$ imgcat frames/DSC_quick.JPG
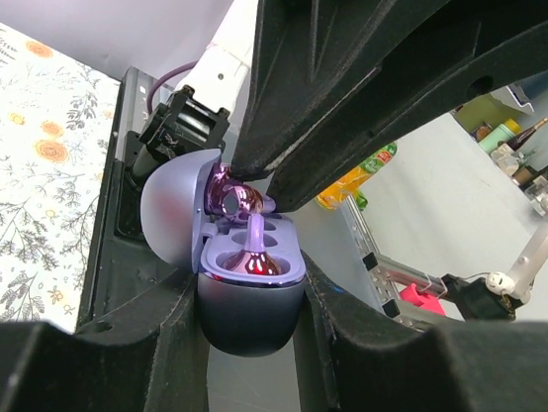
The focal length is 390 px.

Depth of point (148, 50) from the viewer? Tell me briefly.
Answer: 0.67 m.
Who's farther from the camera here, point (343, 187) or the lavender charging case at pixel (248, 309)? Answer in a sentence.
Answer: That would be point (343, 187).
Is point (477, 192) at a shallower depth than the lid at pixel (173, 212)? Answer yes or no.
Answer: No
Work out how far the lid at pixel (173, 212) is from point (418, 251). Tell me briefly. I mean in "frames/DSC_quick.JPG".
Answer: Looks like 2.42 m.
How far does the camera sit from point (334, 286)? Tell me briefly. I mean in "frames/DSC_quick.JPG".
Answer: 0.10 m from the camera.
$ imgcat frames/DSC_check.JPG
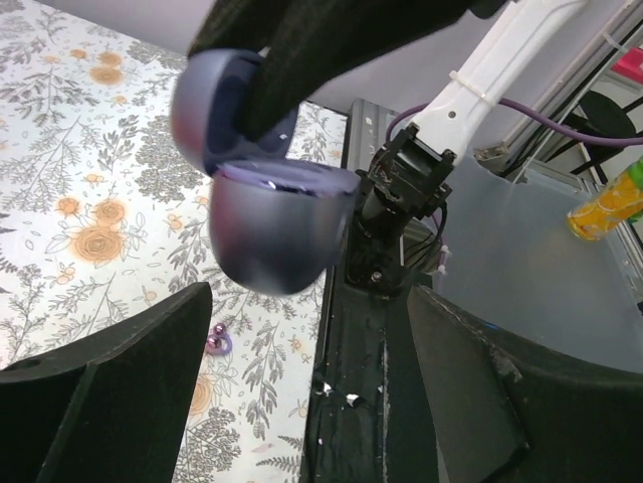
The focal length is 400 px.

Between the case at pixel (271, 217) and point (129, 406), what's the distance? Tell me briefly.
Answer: Straight line: 0.05 m.
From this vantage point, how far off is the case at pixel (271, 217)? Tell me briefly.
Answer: Maybe 0.07 m.
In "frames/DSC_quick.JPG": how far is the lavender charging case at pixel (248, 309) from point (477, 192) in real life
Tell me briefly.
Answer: 2.45 m
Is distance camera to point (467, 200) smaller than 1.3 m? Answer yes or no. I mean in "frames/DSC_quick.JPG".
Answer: No
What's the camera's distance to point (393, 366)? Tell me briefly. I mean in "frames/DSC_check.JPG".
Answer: Depth: 0.41 m.
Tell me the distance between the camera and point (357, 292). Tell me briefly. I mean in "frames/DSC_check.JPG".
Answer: 0.46 m or so.
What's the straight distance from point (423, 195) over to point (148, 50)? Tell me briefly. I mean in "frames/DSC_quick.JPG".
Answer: About 2.14 m apart.
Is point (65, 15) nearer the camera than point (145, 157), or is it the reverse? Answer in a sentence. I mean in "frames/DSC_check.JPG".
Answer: Pretty sure it's point (145, 157).
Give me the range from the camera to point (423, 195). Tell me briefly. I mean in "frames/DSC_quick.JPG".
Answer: Maybe 2.46 m.
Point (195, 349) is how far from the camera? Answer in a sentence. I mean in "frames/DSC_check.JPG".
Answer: Its depth is about 0.13 m.
